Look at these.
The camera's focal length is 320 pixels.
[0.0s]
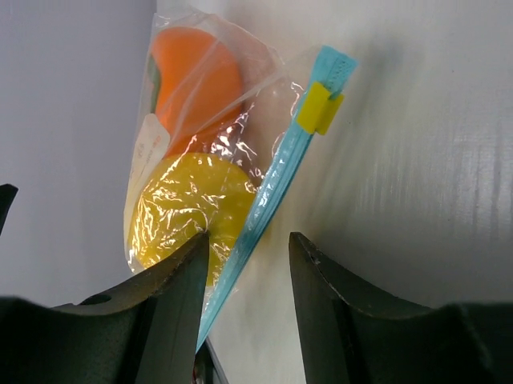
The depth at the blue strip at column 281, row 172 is twelve centimetres.
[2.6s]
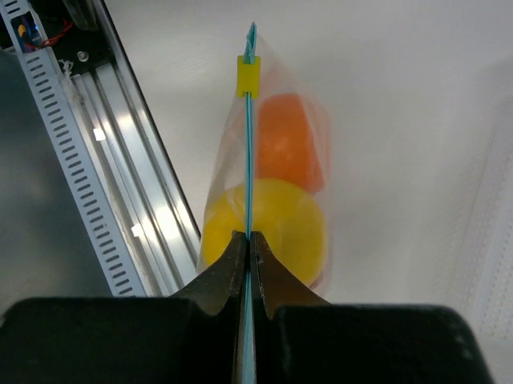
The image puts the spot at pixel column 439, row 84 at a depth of forty-one centimetres.
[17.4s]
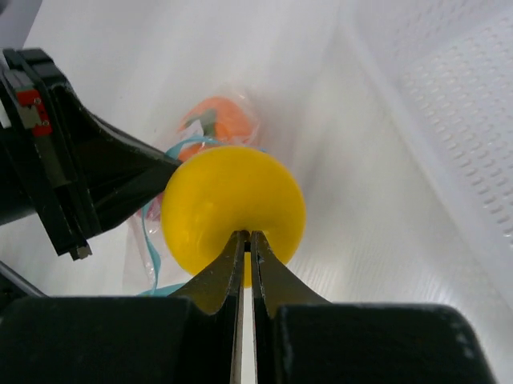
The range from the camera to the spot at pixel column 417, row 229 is twenty-nine centimetres.
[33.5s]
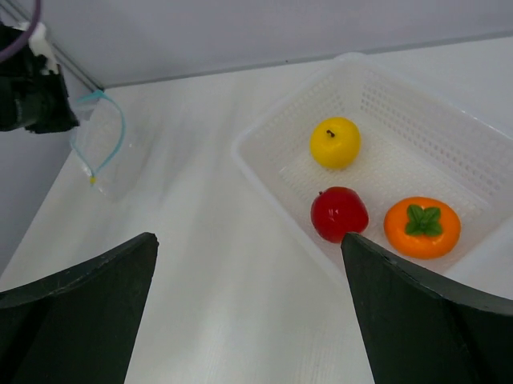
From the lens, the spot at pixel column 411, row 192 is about forty-six centimetres away.
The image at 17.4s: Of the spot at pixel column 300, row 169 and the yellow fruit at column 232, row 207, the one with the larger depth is the spot at pixel column 300, row 169.
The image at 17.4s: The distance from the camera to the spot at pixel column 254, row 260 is eleven centimetres.
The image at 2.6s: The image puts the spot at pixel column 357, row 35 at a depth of forty-one centimetres.
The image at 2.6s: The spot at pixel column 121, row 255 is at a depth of forty centimetres.
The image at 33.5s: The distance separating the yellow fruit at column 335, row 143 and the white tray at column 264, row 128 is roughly twelve centimetres.
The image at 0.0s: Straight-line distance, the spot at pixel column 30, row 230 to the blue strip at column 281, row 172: seventy centimetres.
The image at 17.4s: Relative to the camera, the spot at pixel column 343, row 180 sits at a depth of thirty-three centimetres.
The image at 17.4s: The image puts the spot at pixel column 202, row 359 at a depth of four centimetres.
